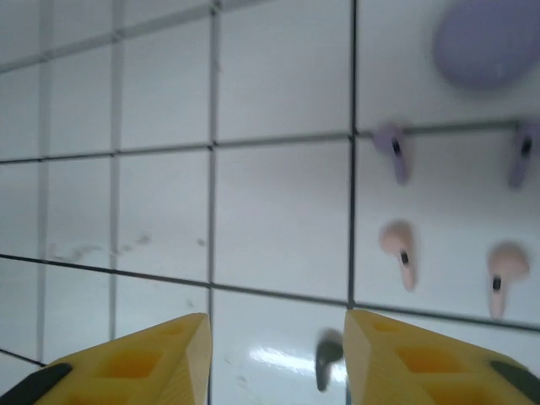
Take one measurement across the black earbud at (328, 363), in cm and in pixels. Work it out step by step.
Physical size ≈ 2.9 cm
Endpoints: (328, 386), (330, 340)
Apparent size = √((330 - 328)² + (386 - 340)²) = 46 px
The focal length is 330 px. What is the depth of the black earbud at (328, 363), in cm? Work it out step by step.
Depth = focal length × physical size / apparent size = 330 × 2.9 / 46 = 20.8 cm
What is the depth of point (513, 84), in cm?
16.3
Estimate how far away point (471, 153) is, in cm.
17.1
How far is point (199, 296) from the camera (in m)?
0.243
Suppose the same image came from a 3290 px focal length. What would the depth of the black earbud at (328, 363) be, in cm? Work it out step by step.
Depth = focal length × physical size / apparent size = 3290 × 2.9 / 46 = 207.4 cm
